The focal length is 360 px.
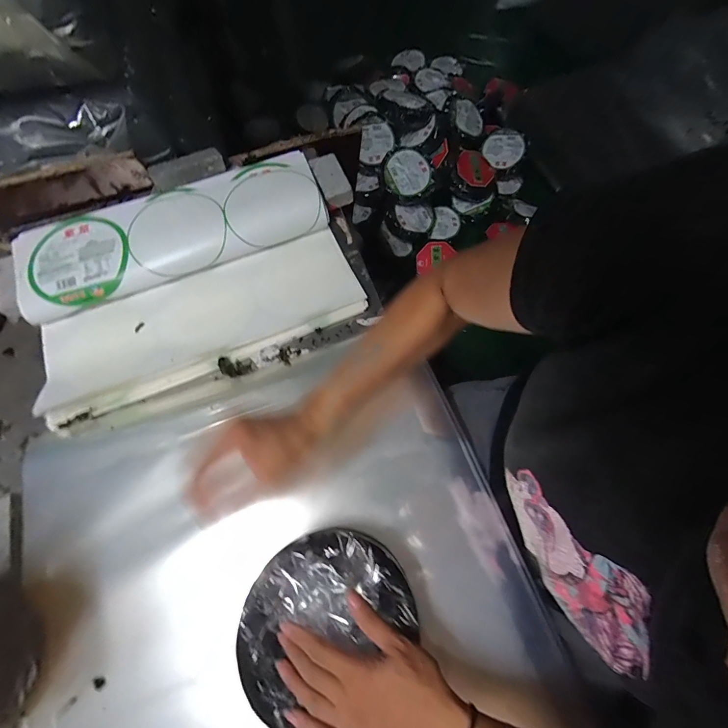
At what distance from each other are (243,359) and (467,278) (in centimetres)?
36.6

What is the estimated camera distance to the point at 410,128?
1.245 metres

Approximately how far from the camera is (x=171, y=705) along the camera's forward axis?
1.321ft

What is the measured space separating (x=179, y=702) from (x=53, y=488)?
31.6cm

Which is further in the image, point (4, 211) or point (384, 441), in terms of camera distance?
point (4, 211)

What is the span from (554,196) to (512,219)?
256 millimetres

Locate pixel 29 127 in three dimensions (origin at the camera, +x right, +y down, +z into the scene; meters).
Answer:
(-0.536, -0.378, 0.580)

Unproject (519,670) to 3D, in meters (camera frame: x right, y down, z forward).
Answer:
(0.178, 0.351, 0.415)

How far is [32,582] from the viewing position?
17.69 inches

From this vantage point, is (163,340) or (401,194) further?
(401,194)

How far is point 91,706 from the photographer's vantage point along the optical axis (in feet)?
1.285

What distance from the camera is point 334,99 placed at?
57.65 inches

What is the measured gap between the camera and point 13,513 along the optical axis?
1.549 ft

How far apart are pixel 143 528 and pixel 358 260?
0.508 m

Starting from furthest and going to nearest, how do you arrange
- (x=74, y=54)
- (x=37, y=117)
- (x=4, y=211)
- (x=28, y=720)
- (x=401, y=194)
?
(x=401, y=194), (x=4, y=211), (x=37, y=117), (x=74, y=54), (x=28, y=720)

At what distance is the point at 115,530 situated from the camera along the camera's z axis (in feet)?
1.536

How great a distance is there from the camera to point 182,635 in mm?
436

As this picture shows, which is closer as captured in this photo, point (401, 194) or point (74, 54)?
point (74, 54)

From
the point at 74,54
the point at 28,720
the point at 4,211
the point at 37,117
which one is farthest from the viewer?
the point at 4,211

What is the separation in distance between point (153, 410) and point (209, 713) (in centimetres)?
37.8

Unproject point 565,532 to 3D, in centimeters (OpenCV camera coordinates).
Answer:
(15.4, 12.8, 27.6)

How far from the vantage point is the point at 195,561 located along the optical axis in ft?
1.566

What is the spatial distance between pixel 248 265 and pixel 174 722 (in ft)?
1.934
